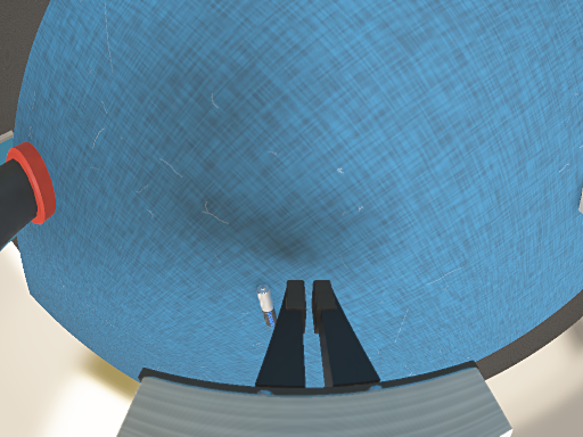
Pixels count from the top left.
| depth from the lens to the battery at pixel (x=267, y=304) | 17.5 cm |
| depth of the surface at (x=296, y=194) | 13.6 cm |
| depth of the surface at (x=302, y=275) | 16.9 cm |
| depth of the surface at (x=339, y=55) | 9.4 cm |
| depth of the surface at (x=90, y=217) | 16.8 cm |
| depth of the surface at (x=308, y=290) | 17.7 cm |
